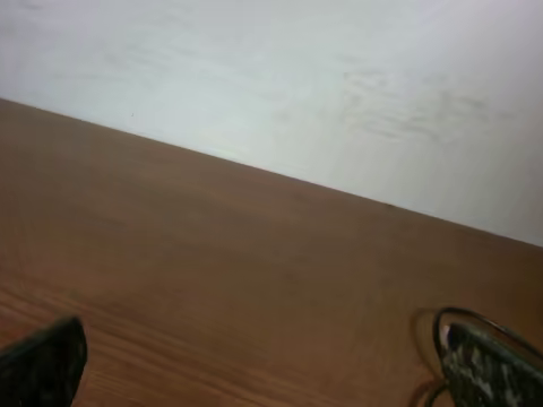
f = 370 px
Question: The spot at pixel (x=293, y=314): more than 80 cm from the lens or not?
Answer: No

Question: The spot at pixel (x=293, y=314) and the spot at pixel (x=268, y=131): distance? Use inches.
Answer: It's about 13.5 in.

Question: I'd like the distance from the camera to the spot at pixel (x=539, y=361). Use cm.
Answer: I'd estimate 36.2 cm.

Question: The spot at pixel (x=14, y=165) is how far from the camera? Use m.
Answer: It's about 0.479 m away.

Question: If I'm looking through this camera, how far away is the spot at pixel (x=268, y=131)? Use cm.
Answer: Estimated at 60.9 cm.

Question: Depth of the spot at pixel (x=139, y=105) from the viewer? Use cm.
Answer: Estimated at 63.3 cm.

